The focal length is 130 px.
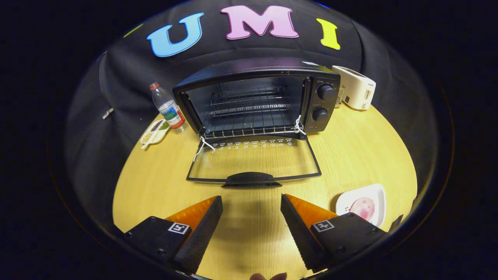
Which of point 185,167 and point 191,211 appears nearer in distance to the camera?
point 191,211

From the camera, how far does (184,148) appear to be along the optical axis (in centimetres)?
34.1

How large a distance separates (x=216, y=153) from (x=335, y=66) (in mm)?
624

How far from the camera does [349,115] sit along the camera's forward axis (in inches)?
15.19

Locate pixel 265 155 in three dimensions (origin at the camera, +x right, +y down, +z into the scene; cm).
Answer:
(3.1, 3.6, 29.5)

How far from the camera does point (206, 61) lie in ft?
1.620

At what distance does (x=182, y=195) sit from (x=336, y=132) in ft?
1.553

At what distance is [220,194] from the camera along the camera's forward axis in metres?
0.231

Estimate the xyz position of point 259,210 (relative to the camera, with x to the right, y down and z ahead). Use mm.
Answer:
(14, 145, 198)

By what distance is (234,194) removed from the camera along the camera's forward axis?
229 mm

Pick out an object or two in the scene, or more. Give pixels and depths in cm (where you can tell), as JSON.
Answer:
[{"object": "wooden table", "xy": [155, 186], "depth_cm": 24.0}, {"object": "white toaster", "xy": [355, 88]}, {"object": "white plate", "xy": [376, 192]}, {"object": "black toaster oven", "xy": [256, 97]}, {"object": "water bottle", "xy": [169, 108]}]

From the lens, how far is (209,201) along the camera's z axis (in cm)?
12.6

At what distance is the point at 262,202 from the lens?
0.690 ft

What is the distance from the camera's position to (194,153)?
325mm

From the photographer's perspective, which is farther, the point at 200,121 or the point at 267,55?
the point at 267,55

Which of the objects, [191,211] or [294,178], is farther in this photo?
[294,178]

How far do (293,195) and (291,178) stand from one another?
0.043 metres

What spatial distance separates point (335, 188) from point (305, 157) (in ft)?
0.374
